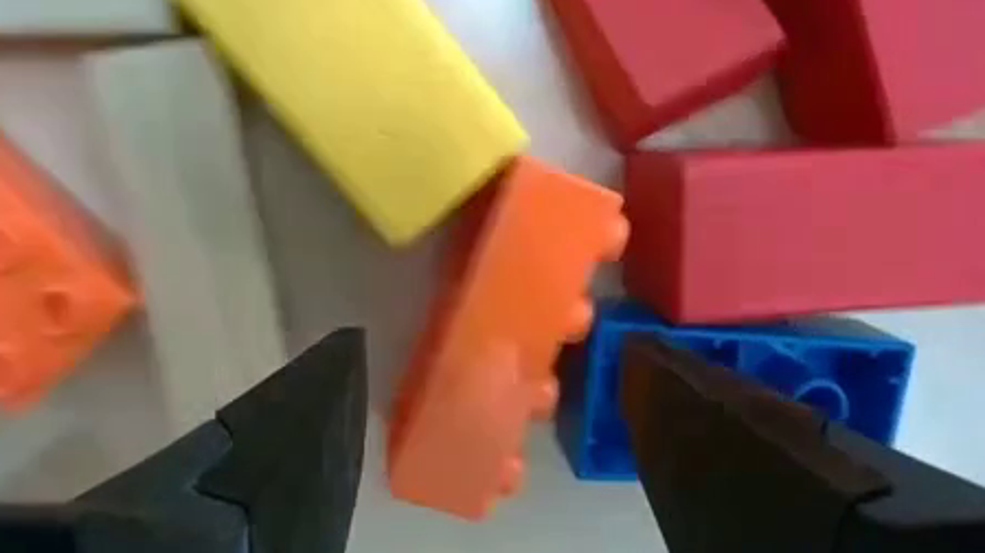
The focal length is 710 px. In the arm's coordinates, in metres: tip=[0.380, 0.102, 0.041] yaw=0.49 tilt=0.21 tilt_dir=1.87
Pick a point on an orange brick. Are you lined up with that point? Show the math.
Orange brick: pixel (496, 367)
Where the gripper would land: (495, 337)
Error right in the picture: about -0.001 m
Error up in the picture: about -0.005 m
Picture right, in the arm's axes = (cos(yaw), sin(yaw)) = (cos(0.49), sin(0.49)) = (0.882, 0.471)
Picture up, in the arm's axes = (-sin(yaw), cos(yaw)) = (-0.471, 0.882)
Move = error right * picture right + error up * picture up = -0.001 * (0.882, 0.471) + (-0.005) * (-0.471, 0.882) = (0.001, -0.005) m
Goal = tip + move = (0.380, 0.102) + (0.001, -0.005) = (0.381, 0.097) m
Distance to move = sqrt(0.001^2 + (-0.005)^2) = 0.005 m
Lined up (within 0.02 m)? 0.005 < 0.02, so yes
